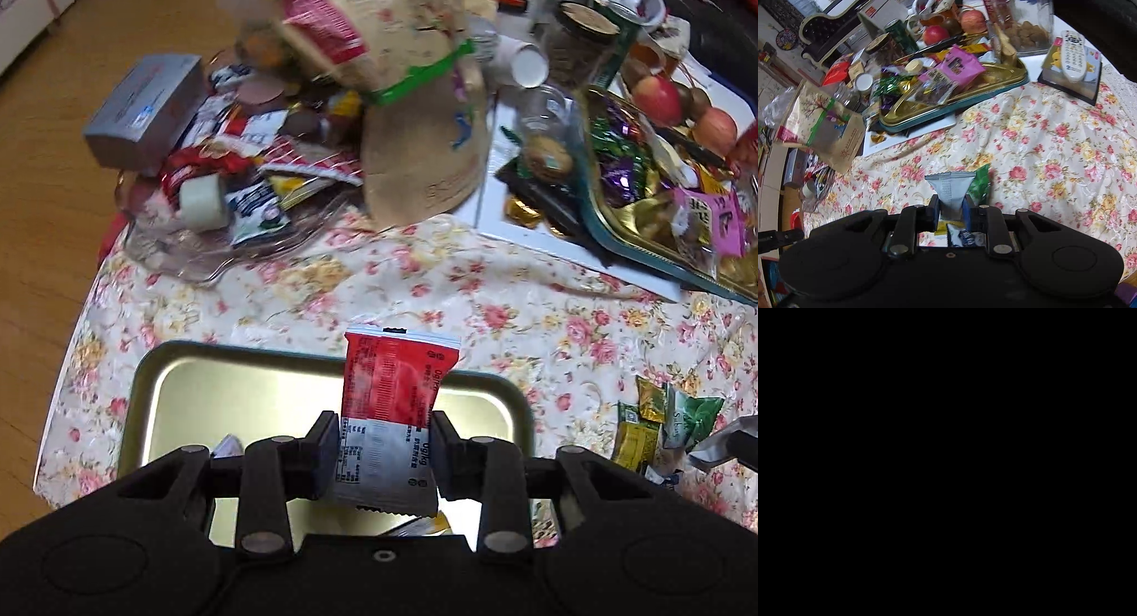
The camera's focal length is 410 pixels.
closer to camera (the floral tablecloth at x=493, y=308 vs the shiny metal tray at x=139, y=402) - the shiny metal tray
greater camera distance (the spot at x=259, y=507, the red-and-white snack packet at x=393, y=418) - the red-and-white snack packet at x=393, y=418
the spot at x=589, y=137 depth (from camera) - 13.0 in
the spot at x=663, y=365 z-depth - 13.1 in
the spot at x=259, y=507–the red-and-white snack packet at x=393, y=418 distance - 3.1 in
sensor-to-spot at x=163, y=423 distance - 11.5 in
